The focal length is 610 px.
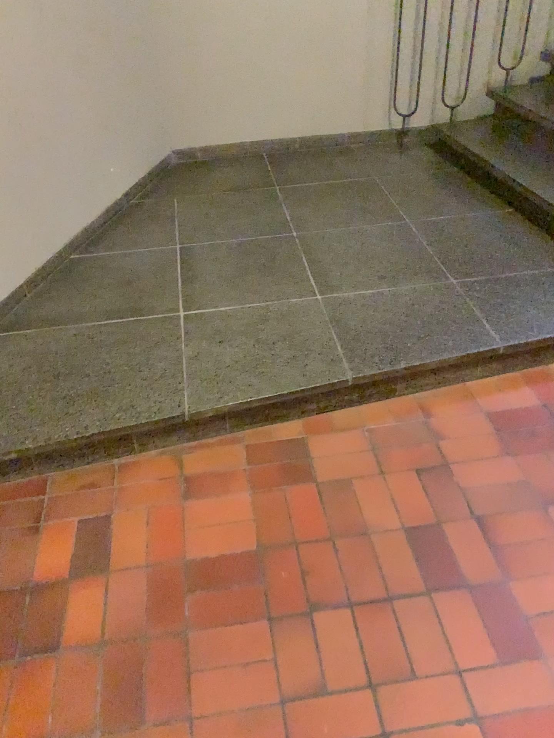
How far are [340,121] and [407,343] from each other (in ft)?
6.99

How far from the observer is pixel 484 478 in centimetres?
184

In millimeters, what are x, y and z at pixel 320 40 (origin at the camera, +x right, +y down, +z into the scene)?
(252, -1817, 3467)

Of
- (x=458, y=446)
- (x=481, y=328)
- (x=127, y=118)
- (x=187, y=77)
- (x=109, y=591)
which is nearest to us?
(x=109, y=591)

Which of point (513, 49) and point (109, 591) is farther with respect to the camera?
point (513, 49)

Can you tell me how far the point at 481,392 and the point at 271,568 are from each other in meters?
1.00

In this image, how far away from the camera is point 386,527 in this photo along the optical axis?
173 cm

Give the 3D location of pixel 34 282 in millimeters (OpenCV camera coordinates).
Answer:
(-1013, -330, 2574)

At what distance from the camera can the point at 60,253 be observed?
2730 mm

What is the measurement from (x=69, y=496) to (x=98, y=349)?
572 mm

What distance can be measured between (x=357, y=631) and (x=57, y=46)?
2.44 m

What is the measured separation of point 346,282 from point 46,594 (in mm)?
1576

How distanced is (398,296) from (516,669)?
4.54 ft

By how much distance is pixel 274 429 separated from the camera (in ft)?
6.73

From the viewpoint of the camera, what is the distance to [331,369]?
6.73 feet

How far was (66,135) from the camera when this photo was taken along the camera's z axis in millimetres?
2635

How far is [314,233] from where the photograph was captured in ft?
9.47

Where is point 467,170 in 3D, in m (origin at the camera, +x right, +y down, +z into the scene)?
(1.05, -1.04, 3.35)

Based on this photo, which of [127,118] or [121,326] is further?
[127,118]

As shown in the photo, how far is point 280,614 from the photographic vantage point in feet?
5.02

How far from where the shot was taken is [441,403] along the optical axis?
2.12m

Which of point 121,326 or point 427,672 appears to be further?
point 121,326

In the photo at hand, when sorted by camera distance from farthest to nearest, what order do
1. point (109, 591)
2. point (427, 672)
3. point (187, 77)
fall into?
point (187, 77) > point (109, 591) > point (427, 672)
